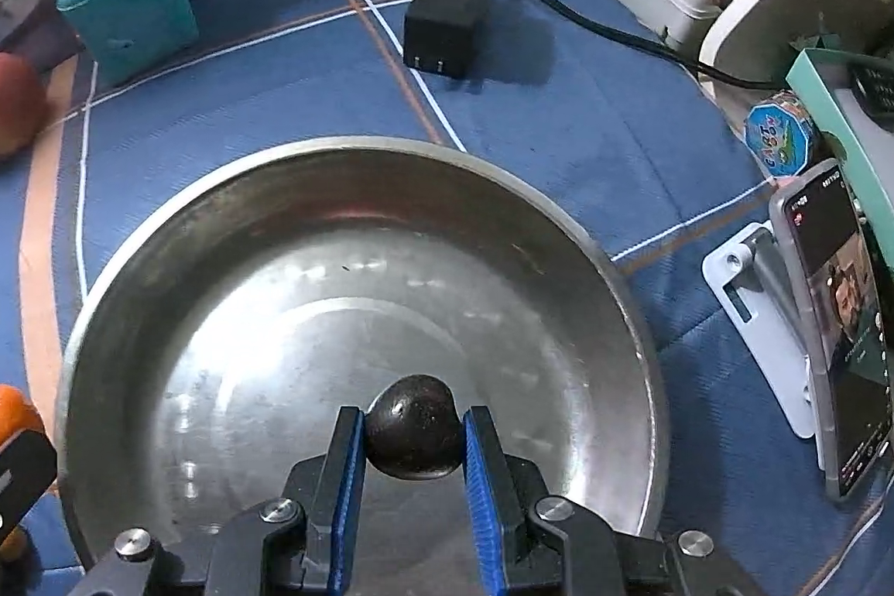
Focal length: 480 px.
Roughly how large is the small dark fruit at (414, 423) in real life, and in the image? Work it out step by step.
Real size ≈ 2.6 cm
Endpoints: (414, 375), (414, 480)
Size in pixels = 480 - 375 = 105 px
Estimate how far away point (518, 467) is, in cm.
9.5
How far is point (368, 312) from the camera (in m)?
0.199
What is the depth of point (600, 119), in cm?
24.0
